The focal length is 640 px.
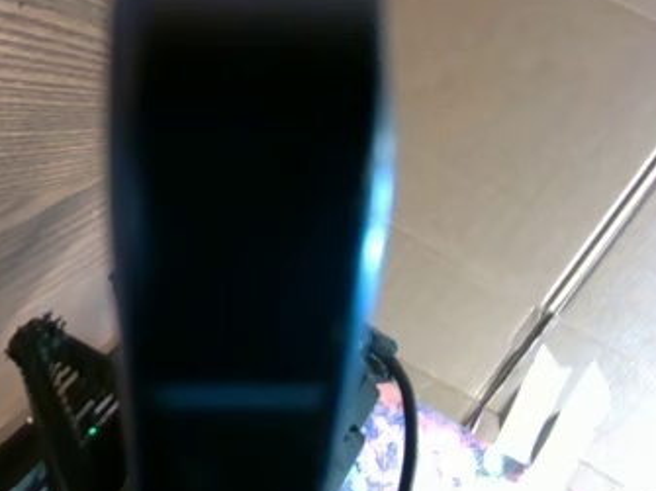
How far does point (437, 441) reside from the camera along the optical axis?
3.430ft

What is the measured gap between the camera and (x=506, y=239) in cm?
96.1

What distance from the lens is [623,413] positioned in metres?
0.999

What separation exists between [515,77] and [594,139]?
13.2 centimetres

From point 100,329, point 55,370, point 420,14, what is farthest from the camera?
point 420,14

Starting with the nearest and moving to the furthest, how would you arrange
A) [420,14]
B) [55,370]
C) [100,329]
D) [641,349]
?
[55,370] → [100,329] → [420,14] → [641,349]

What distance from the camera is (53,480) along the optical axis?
24.8 cm

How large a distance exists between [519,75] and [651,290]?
1.136ft

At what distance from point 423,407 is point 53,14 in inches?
36.49

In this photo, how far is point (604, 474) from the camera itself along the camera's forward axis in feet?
3.365

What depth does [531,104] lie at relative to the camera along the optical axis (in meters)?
0.916

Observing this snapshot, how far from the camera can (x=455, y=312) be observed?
0.994 metres

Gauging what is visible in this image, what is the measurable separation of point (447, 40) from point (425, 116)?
105mm

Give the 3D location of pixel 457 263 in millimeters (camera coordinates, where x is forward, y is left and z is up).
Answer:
(977, -183, -26)

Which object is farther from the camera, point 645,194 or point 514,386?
point 514,386

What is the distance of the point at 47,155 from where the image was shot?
251 mm

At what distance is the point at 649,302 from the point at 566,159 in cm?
23.0

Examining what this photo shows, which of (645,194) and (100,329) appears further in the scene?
(645,194)

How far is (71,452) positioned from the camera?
0.245 meters

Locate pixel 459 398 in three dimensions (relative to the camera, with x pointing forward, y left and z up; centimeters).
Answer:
(102.5, -19.6, -23.5)

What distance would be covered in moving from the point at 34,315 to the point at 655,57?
84.4cm

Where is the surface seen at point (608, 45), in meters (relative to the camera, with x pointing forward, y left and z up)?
(0.889, -0.355, 0.258)
